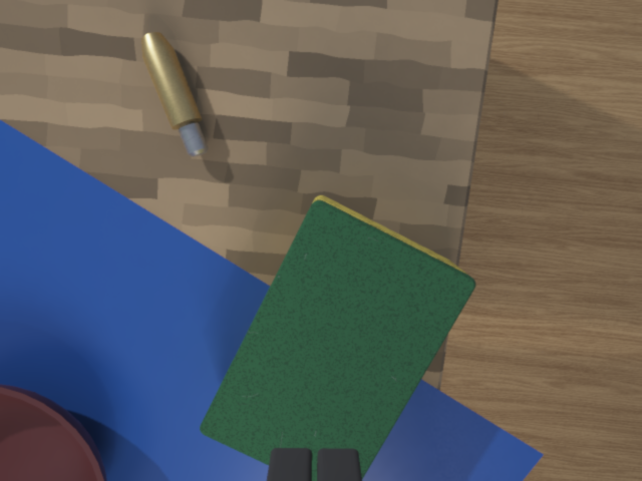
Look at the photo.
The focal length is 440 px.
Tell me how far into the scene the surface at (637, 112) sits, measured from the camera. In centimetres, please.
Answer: In this image, the depth of the surface at (637, 112) is roughly 99.0cm.
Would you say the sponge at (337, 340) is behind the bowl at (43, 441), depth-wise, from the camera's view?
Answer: no
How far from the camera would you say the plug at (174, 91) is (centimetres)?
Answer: The plug at (174, 91) sits 18.1cm from the camera.
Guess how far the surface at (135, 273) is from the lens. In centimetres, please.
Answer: The distance between the lens and the surface at (135, 273) is 20.8cm.
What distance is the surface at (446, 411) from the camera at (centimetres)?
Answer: Seen from the camera, the surface at (446, 411) lies at a depth of 21.5cm.
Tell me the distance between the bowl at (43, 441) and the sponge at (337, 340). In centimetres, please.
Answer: Straight-line distance, the bowl at (43, 441) to the sponge at (337, 340): 16.5cm.
